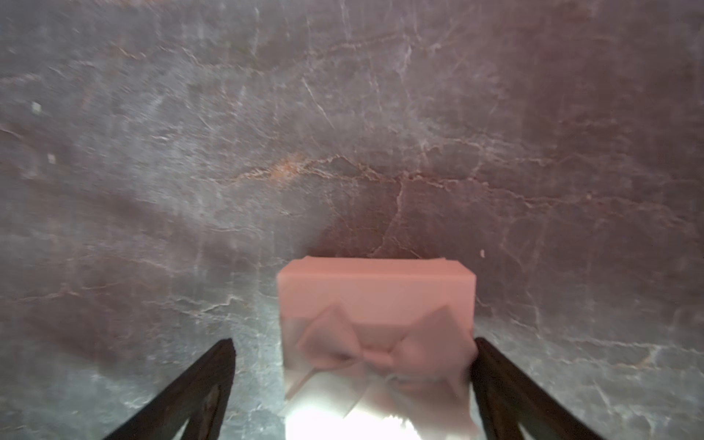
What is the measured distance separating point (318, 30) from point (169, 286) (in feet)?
0.504

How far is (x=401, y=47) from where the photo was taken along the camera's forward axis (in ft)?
0.402

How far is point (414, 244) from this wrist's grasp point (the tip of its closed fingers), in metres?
0.059

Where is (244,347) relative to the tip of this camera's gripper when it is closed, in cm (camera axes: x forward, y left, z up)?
(4.3, 5.8, -1.8)

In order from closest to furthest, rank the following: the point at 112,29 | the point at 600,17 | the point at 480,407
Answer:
the point at 480,407 < the point at 600,17 < the point at 112,29

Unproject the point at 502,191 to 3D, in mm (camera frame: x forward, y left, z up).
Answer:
(120, -76, 11)

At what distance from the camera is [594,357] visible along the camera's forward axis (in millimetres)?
119

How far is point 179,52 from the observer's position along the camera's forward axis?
13.5 cm

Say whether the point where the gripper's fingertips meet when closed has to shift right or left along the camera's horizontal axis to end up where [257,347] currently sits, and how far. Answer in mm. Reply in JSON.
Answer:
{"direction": "left", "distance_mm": 51}

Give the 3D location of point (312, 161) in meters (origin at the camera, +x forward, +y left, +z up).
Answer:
(0.129, 0.018, 0.026)

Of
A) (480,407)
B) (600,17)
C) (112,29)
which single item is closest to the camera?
(480,407)

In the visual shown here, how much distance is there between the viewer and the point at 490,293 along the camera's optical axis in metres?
0.123

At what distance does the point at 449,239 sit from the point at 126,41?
0.664ft

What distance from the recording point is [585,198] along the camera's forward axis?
0.383 ft

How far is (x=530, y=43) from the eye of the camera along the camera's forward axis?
0.382 ft

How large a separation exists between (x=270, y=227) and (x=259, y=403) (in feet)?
0.305

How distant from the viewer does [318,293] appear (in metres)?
0.092

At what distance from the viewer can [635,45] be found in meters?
0.112

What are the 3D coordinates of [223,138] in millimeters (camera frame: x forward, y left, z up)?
(134, 67, 39)

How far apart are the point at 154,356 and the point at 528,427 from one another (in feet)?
0.590

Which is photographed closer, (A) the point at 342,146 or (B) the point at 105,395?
(A) the point at 342,146

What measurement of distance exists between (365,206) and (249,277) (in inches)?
2.87

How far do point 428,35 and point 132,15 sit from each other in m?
0.161

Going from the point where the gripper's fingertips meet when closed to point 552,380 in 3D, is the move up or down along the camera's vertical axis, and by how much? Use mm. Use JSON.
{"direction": "down", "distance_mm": 25}

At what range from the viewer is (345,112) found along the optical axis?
12.7 cm

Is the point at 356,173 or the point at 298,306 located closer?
the point at 298,306

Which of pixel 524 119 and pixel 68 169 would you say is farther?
pixel 68 169
